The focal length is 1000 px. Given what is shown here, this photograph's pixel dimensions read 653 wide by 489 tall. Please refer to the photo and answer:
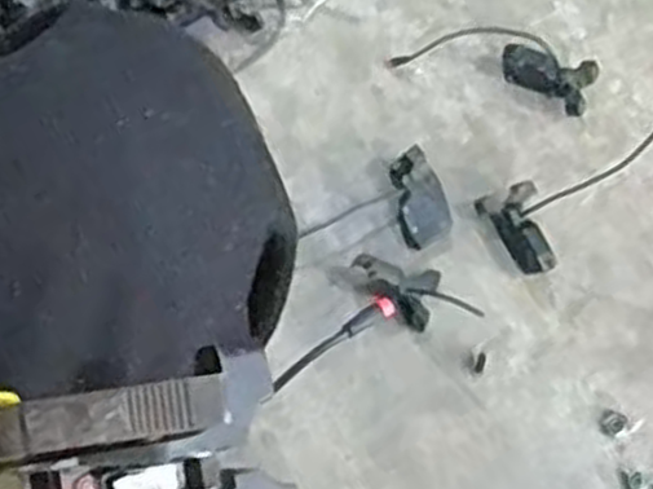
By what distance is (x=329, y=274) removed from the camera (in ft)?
2.780

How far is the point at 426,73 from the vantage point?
906 mm

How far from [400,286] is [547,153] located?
0.193 metres

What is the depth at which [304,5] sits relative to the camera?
920 millimetres

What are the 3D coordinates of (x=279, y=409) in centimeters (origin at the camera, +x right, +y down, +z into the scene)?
(-3.7, 13.0, 79.3)

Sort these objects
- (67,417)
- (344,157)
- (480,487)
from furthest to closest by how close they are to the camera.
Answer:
(344,157), (480,487), (67,417)

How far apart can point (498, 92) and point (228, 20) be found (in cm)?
24.9

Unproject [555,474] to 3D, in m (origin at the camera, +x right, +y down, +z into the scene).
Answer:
(0.178, 0.179, 0.794)

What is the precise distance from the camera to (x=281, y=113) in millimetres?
880

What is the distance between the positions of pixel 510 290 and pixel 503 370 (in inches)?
2.64

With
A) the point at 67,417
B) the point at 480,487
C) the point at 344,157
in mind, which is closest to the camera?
the point at 67,417

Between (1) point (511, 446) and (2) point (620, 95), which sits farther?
(2) point (620, 95)

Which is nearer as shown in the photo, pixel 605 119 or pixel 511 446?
pixel 511 446

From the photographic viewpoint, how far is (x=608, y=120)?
893 mm

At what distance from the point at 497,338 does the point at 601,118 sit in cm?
22.4

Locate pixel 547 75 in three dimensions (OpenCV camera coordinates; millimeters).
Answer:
(190, -145, 876)

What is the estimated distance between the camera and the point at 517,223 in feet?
2.702

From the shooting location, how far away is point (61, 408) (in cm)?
22.4

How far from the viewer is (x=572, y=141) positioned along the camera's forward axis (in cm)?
88.9

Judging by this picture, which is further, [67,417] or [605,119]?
[605,119]

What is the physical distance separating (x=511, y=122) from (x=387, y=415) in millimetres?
281

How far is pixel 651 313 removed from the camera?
0.844 m

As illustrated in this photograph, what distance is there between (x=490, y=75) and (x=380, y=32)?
0.106 meters
